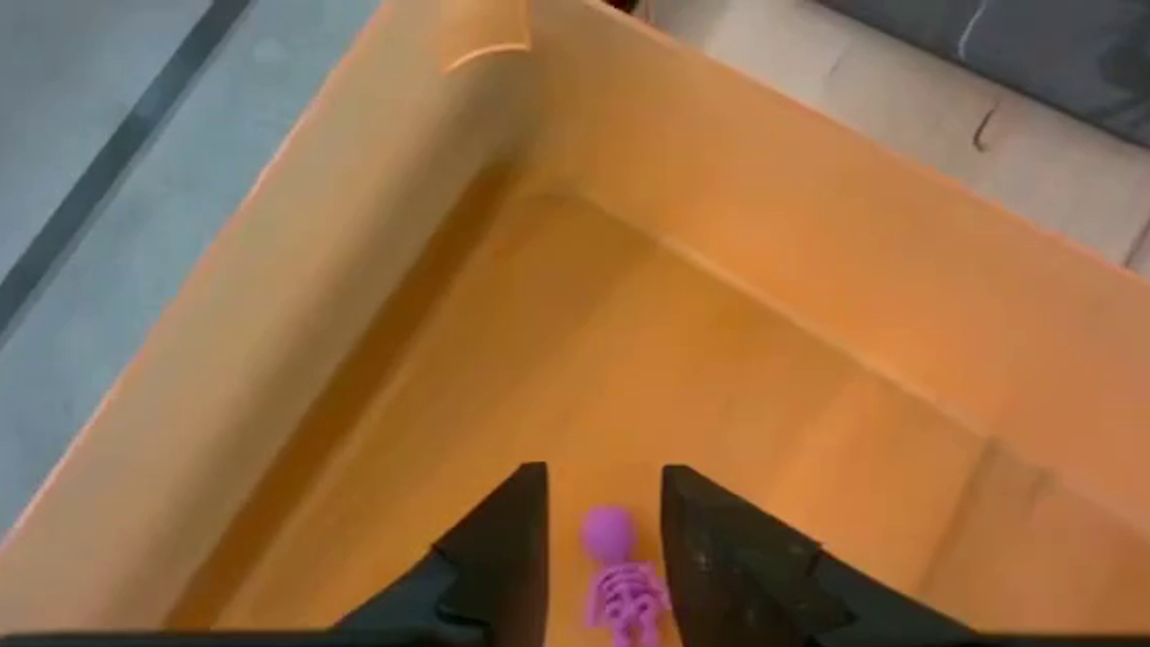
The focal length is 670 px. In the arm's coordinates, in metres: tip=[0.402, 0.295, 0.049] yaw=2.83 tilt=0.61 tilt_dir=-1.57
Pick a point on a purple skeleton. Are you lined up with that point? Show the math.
Purple skeleton: pixel (623, 594)
Spot straight below the gripper: (629, 503)
Offset right in the picture ≈ -0.001 m
Offset up in the picture ≈ -0.019 m
Picture right, in the arm's axes = (cos(yaw), sin(yaw)) = (cos(2.83), sin(2.83)) = (-0.952, 0.307)
Picture up, in the arm's axes = (-sin(yaw), cos(yaw)) = (-0.307, -0.952)
Move = offset right × picture right + offset up × picture up = -0.001 × (-0.952, 0.307) + (-0.019) × (-0.307, -0.952) = (0.007, 0.018) m
Target = tip + move = (0.402, 0.295) + (0.007, 0.018) = (0.409, 0.313) m
Length of the move = √(0.007² + 0.018²) = 0.019 m
Lined up (within 0.02 m)? 0.019 < 0.02, so yes
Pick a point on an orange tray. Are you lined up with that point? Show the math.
Orange tray: pixel (788, 268)
Spot straight below the gripper: (629, 503)
Offset right in the picture ≈ 0.036 m
Offset up in the picture ≈ 0.046 m
Picture right, in the arm's axes = (cos(yaw), sin(yaw)) = (cos(2.83), sin(2.83)) = (-0.952, 0.307)
Picture up, in the arm's axes = (-sin(yaw), cos(yaw)) = (-0.307, -0.952)
Move = offset right × picture right + offset up × picture up = 0.036 × (-0.952, 0.307) + 0.046 × (-0.307, -0.952) = (-0.048, -0.033) m
Target = tip + move = (0.402, 0.295) + (-0.048, -0.033) = (0.354, 0.262) m
Length of the move = √((-0.048)² + (-0.033)²) = 0.058 m
Lined up (within 0.02 m)? 0.058 ≥ 0.02, so no
